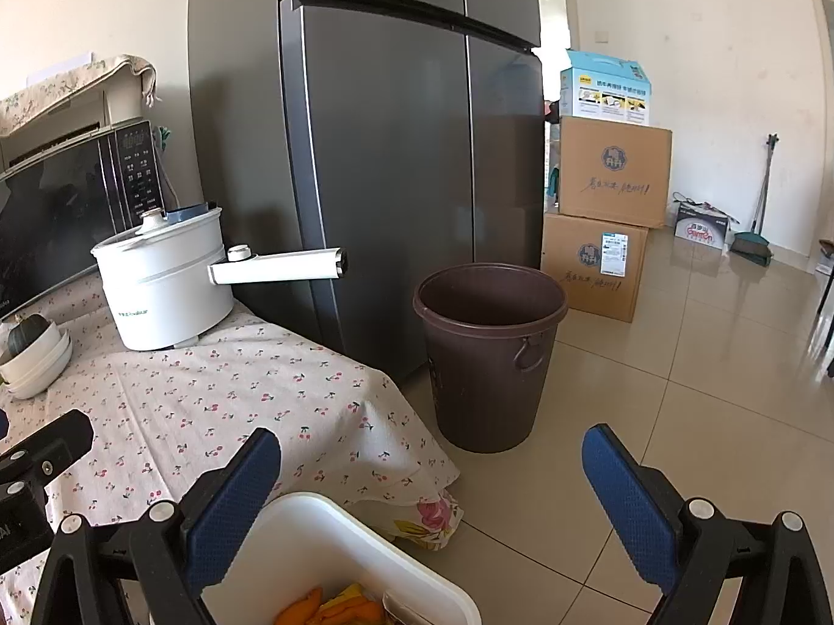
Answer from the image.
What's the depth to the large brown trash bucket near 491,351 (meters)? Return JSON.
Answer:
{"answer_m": 0.535}
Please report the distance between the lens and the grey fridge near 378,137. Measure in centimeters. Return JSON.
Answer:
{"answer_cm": 56.8}
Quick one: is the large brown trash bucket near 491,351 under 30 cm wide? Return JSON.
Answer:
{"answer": true}
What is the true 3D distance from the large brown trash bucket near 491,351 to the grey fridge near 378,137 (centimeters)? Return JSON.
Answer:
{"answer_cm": 39.3}
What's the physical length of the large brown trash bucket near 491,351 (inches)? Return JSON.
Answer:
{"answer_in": 14.0}
